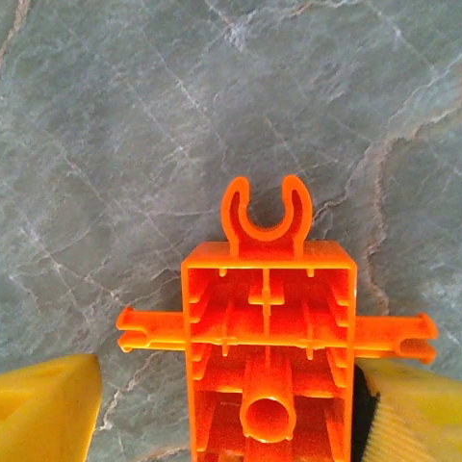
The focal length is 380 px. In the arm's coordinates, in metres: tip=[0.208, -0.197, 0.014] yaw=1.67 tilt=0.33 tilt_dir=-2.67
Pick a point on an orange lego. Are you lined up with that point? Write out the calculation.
Orange lego: at (269, 332)
Spot straight below the gripper: (211, 372)
Gap right in the picture: about 0.014 m
Gap up in the picture: about 0.018 m
Picture right, in the arm's axes = (cos(yaw), sin(yaw)) = (cos(1.67), sin(1.67)) = (-0.099, 0.995)
Picture up, in the arm's axes = (-sin(yaw), cos(yaw)) = (-0.995, -0.099)
Move = gap right * picture right + gap up * picture up = 0.014 * (-0.099, 0.995) + 0.018 * (-0.995, -0.099) = (-0.019, 0.012) m
Target = tip + move = (0.208, -0.197) + (-0.019, 0.012) = (0.189, -0.185) m
Length of the move = sqrt((-0.019)^2 + 0.012^2) = 0.022 m
Lined up (within 0.02 m)? 0.022 >= 0.02, so no
